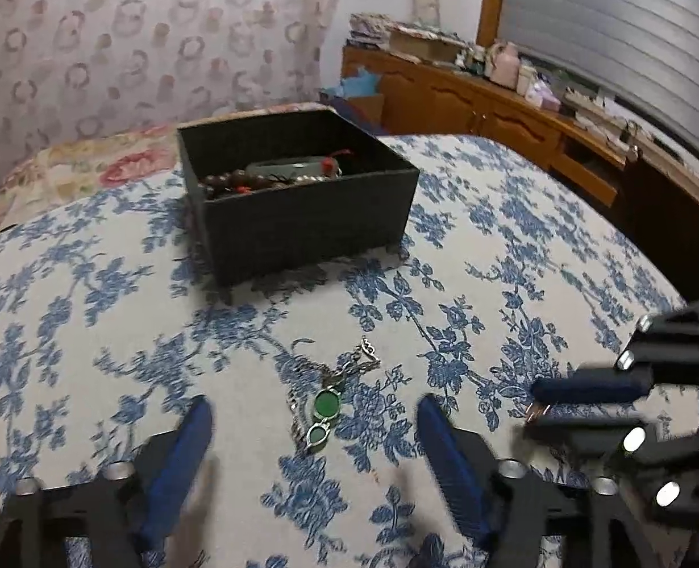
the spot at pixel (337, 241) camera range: 21 centimeters
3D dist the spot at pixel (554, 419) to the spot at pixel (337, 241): 15 centimeters
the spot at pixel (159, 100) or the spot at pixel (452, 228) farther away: the spot at pixel (159, 100)
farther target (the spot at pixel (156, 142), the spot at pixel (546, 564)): the spot at pixel (156, 142)
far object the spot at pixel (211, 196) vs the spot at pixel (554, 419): the spot at pixel (211, 196)
